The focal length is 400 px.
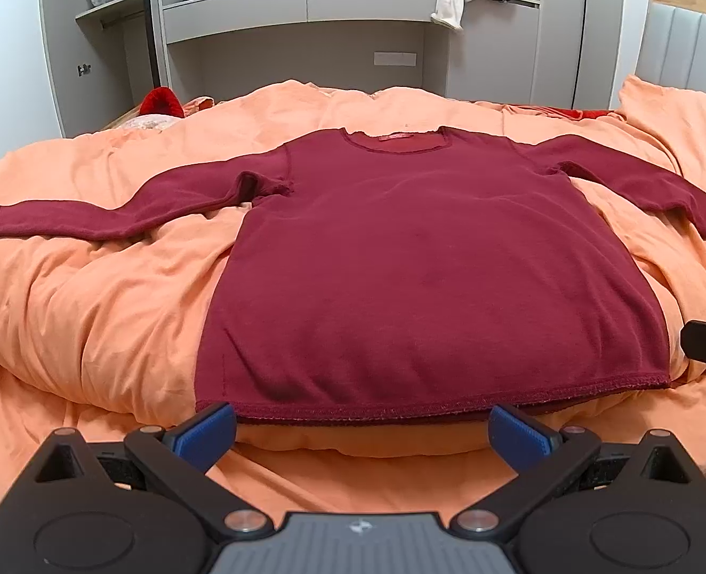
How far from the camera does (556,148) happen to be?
53.9 centimetres

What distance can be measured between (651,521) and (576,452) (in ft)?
0.104

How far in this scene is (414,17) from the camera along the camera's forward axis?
5.086 feet

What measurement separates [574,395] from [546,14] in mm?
2123

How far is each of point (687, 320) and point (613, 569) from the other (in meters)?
0.409

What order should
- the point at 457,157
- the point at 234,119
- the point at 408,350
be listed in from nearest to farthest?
the point at 408,350 < the point at 457,157 < the point at 234,119

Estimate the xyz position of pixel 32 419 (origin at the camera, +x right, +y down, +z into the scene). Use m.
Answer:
(-0.353, 0.137, 0.309)

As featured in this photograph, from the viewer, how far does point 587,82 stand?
1741 millimetres

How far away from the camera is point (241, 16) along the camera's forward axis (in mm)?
1490

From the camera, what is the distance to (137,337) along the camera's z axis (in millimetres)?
283

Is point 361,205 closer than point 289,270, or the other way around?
point 289,270

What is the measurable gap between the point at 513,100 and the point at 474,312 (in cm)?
202.8

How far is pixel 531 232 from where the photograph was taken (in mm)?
334

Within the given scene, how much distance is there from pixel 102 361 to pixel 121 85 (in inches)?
96.35

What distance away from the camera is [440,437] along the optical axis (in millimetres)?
264

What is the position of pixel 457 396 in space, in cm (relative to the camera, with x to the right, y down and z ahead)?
(6.8, 7.1, 24.7)

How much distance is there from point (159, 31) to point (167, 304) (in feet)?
5.885

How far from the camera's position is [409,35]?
2036 mm

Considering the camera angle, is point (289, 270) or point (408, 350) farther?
point (289, 270)

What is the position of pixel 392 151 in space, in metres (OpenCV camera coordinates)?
(0.059, -0.205, 0.572)

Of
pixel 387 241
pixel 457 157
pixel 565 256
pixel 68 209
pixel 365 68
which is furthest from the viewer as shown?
pixel 365 68

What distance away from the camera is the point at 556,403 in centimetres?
25.3

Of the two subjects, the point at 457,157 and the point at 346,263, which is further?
the point at 457,157
